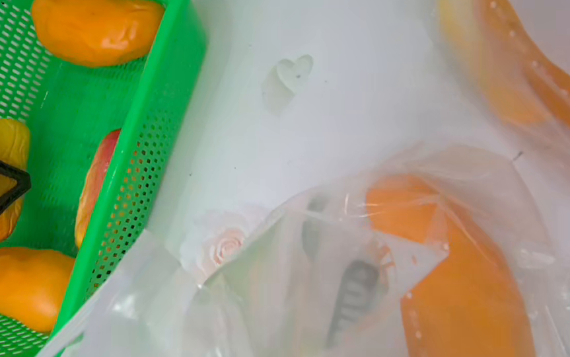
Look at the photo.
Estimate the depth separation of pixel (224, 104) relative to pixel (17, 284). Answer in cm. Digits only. 6.7
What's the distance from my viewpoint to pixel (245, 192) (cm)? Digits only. 38.0
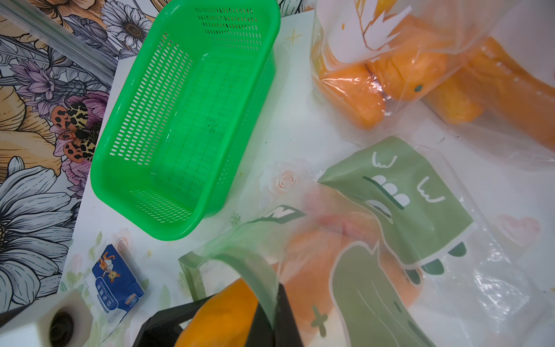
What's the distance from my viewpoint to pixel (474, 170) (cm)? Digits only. 24.2
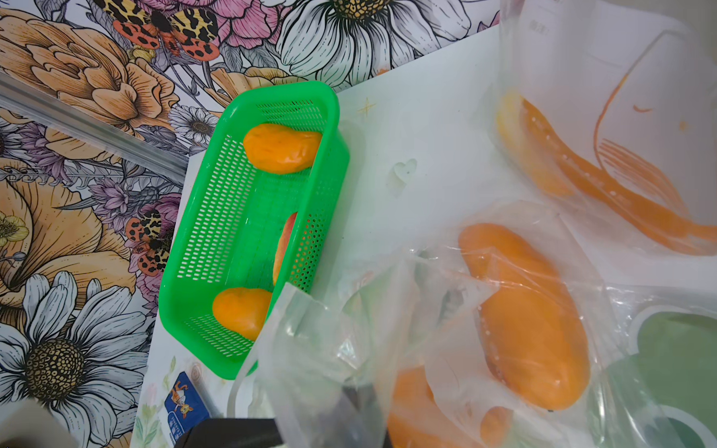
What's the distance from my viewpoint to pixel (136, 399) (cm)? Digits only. 56.8
